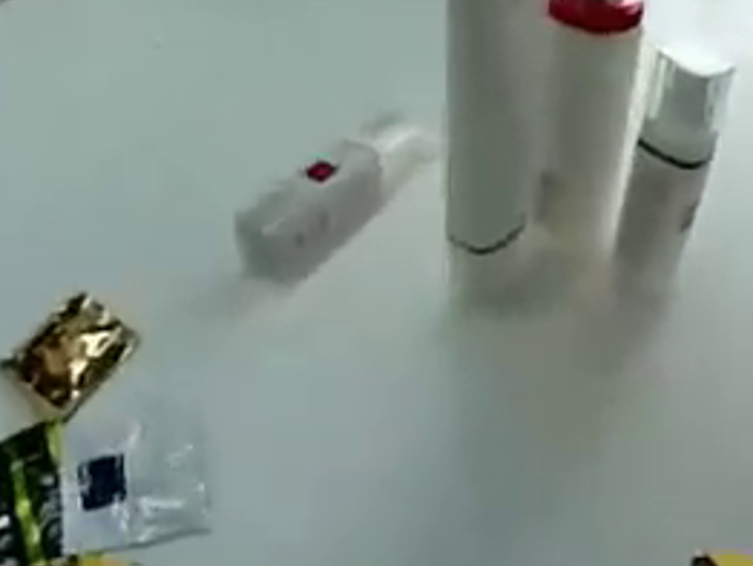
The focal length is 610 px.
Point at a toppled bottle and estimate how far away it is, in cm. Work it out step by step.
Pixel: (323, 199)
Edge pixels: (305, 164), (358, 229)
Size in the image = sqrt((358 - 305)^2 + (229 - 164)^2) = 84 px
Actual size ≈ 4.3 cm
Depth = focal length * actual size / size in the image = 610 * 4.3 / 84 = 31.2 cm
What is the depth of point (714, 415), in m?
0.23
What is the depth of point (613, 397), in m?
0.24
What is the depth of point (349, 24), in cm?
51.9
